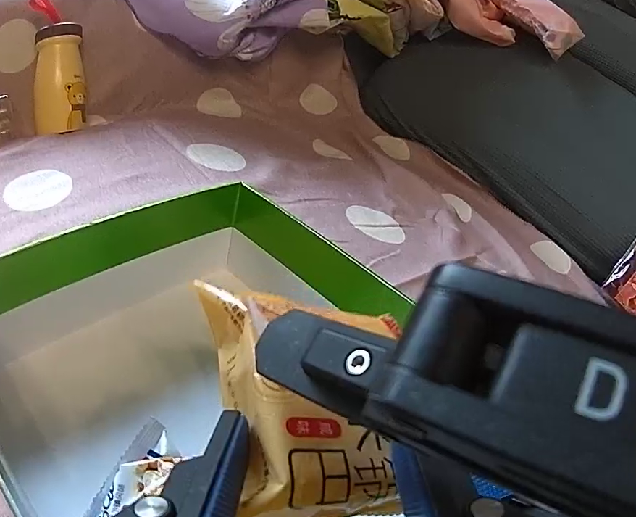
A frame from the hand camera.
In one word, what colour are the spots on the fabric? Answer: White
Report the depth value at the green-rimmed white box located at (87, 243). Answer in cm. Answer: 21.7 cm
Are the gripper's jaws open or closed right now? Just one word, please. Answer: Open
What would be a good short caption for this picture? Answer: Gripper reaching over snacks in a box
